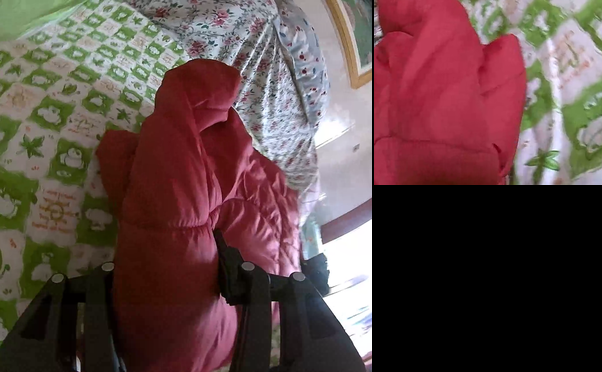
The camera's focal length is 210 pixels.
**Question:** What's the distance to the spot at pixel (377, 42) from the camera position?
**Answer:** 19.8 in.

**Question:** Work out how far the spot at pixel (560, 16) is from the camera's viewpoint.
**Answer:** I'd estimate 5.2 in.

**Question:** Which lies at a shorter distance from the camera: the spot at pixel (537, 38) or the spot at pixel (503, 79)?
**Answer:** The spot at pixel (503, 79) is in front.

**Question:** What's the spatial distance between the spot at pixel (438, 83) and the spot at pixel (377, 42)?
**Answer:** ~19.6 in

